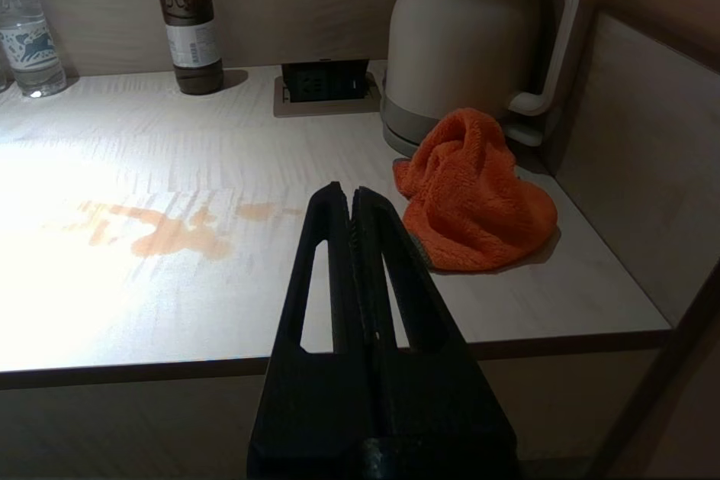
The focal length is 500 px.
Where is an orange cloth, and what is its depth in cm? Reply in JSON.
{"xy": [473, 199], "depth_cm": 33.9}
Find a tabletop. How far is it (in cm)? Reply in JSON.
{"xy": [54, 306], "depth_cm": 35.1}
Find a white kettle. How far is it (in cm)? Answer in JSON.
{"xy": [465, 39], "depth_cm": 38.5}
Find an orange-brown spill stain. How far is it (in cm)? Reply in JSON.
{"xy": [168, 230], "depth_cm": 41.4}
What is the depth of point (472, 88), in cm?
40.3
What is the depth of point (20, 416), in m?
0.332
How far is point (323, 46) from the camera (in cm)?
67.6
